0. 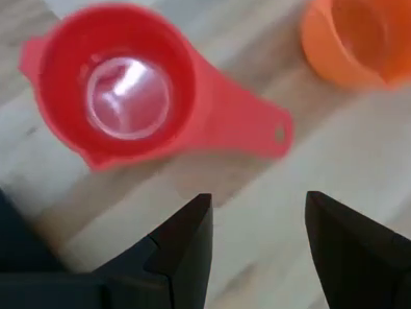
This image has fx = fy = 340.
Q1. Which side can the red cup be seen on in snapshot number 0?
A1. left

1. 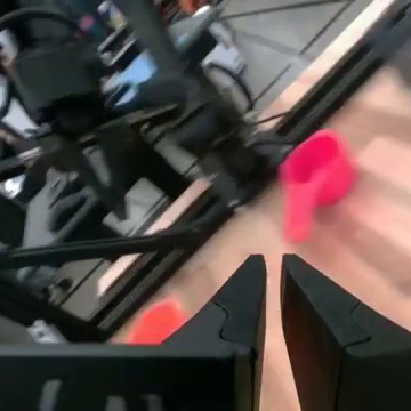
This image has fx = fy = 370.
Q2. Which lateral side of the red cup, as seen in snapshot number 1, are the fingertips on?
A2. left

